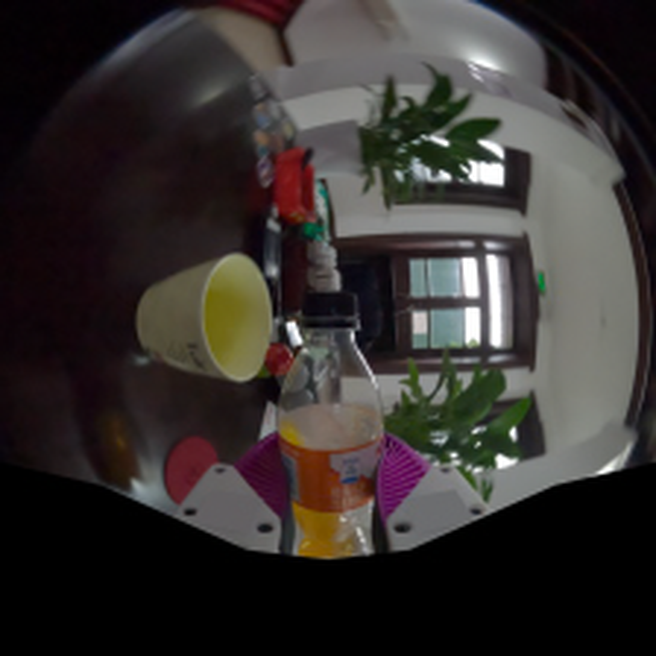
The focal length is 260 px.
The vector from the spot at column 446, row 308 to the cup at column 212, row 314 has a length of 357.4 cm.
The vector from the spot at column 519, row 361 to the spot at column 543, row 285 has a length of 112.5 cm.
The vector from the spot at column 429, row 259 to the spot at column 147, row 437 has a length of 370.2 cm.
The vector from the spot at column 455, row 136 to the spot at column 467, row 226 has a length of 297.5 cm.
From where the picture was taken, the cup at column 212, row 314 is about 21.9 cm away.
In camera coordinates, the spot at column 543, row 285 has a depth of 255.0 cm.
